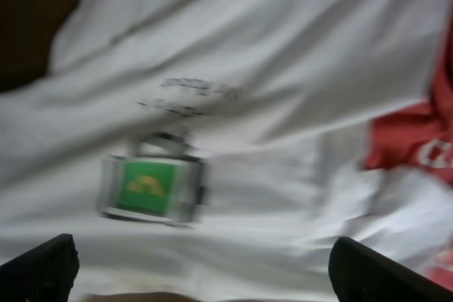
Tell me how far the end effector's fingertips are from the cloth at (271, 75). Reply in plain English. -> Close to 23 cm.
